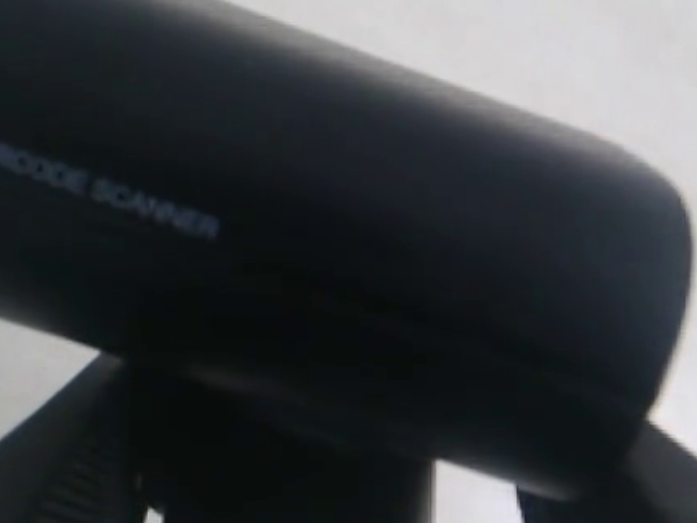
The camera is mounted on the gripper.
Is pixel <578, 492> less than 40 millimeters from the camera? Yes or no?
no

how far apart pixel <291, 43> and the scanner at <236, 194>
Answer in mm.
approx. 19 millimeters

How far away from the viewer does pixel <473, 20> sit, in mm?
approx. 261 millimeters

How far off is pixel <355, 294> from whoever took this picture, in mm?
approx. 75 millimeters

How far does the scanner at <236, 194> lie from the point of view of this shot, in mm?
approx. 72 millimeters

